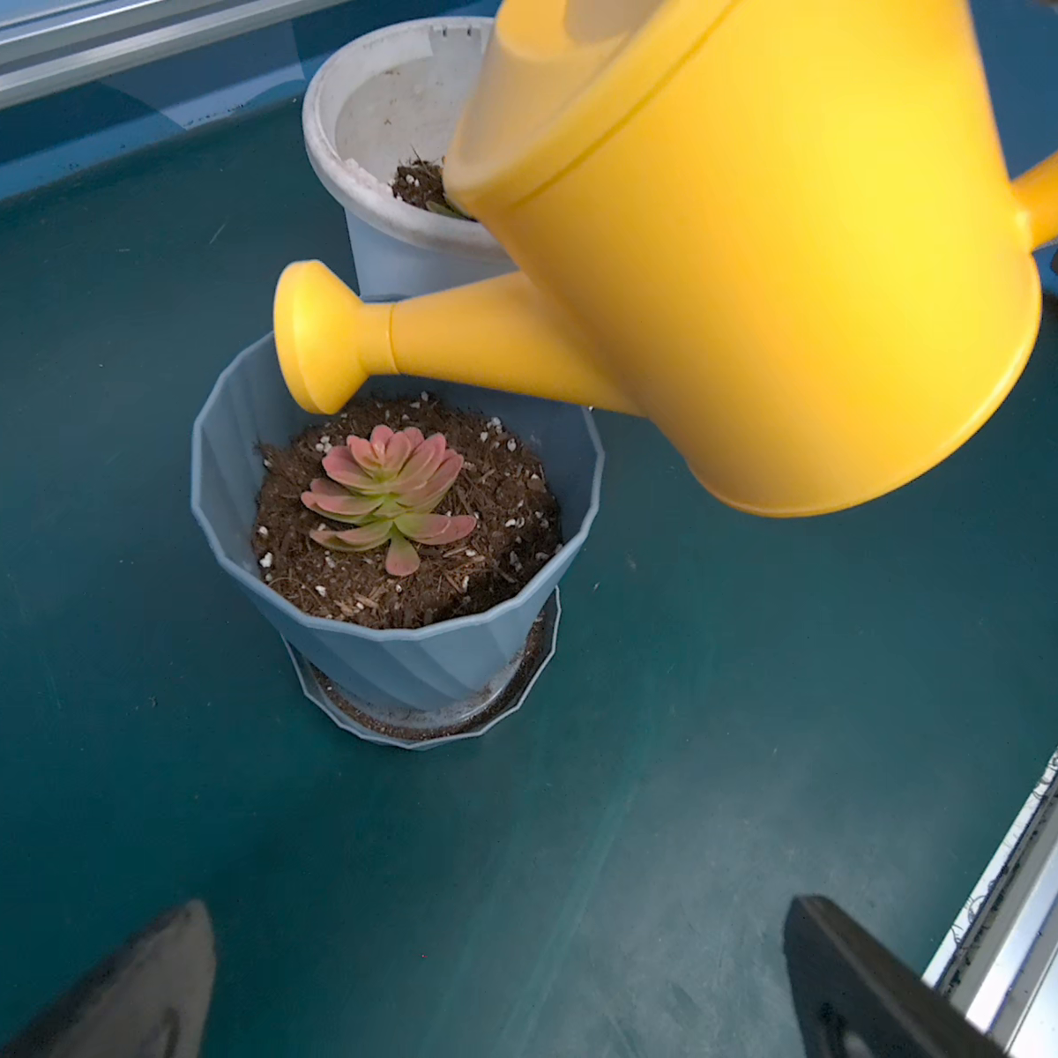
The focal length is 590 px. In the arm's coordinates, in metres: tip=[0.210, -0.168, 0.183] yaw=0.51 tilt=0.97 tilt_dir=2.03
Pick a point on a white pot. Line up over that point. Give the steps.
White pot: pixel (390, 93)
Where the gripper would land: (469, 911)
Error right in the image ≈ -0.048 m
Error up in the image ≈ 0.330 m
Image right, in the arm's axes = (cos(yaw), sin(yaw)) = (cos(0.51), sin(0.51)) = (0.873, 0.488)
Image up, in the arm's axes = (-sin(yaw), cos(yaw)) = (-0.488, 0.873)
Move = error right × image right + error up × image up = -0.048 × (0.873, 0.488) + 0.330 × (-0.488, 0.873) = (-0.203, 0.265) m
Target = tip + move = (0.210, -0.168) + (-0.203, 0.265) = (0.007, 0.097) m
Length of the move = √((-0.203)² + 0.265²) = 0.334 m
Lined up already (within 0.02 m)? 0.334 ≥ 0.02, so no
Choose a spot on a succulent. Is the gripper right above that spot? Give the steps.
Succulent: pixel (396, 472)
Where the gripper would land: (469, 911)
Error right in the image ≈ -0.032 m
Error up in the image ≈ 0.133 m
Image right, in the arm's axes = (cos(yaw), sin(yaw)) = (cos(0.51), sin(0.51)) = (0.873, 0.488)
Image up, in the arm's axes = (-sin(yaw), cos(yaw)) = (-0.488, 0.873)
Move = error right × image right + error up × image up = -0.032 × (0.873, 0.488) + 0.133 × (-0.488, 0.873) = (-0.093, 0.100) m
Target = tip + move = (0.210, -0.168) + (-0.093, 0.100) = (0.117, -0.068) m
Length of the move = √((-0.093)² + 0.100²) = 0.137 m
Lined up (within 0.02 m)? 0.137 ≥ 0.02, so no
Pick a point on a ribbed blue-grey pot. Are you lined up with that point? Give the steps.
Ribbed blue-grey pot: pixel (431, 666)
Where the gripper would land: (469, 911)
Error right in the image ≈ -0.016 m
Error up in the image ≈ 0.065 m
Image right, in the arm's axes = (cos(yaw), sin(yaw)) = (cos(0.51), sin(0.51)) = (0.873, 0.488)
Image up, in the arm's axes = (-sin(yaw), cos(yaw)) = (-0.488, 0.873)
Move = error right × image right + error up × image up = -0.016 × (0.873, 0.488) + 0.065 × (-0.488, 0.873) = (-0.046, 0.049) m
Target = tip + move = (0.210, -0.168) + (-0.046, 0.049) = (0.164, -0.119) m
Length of the move = √((-0.046)² + 0.049²) = 0.067 m
Lined up (within 0.02 m)? 0.067 ≥ 0.02, so no
